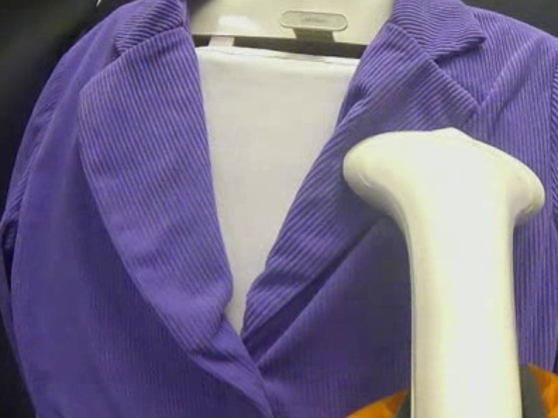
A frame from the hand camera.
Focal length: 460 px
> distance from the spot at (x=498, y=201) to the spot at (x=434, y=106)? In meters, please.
approximately 0.14 m
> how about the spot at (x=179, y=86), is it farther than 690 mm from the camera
no
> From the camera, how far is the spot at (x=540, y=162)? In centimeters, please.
approximately 26 cm
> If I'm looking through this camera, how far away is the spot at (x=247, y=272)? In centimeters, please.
approximately 28 cm
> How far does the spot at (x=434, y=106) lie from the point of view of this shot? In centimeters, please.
approximately 27 cm
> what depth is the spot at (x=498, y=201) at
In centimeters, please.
approximately 14 cm
